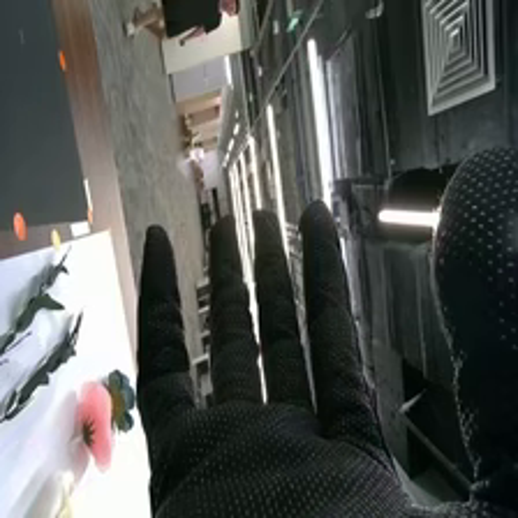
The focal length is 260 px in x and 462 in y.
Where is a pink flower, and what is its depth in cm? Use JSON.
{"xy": [95, 426], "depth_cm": 25.4}
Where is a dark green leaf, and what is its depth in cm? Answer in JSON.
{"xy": [119, 401], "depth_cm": 30.1}
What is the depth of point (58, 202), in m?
0.270
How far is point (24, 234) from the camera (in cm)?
21.7
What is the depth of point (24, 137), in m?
0.234
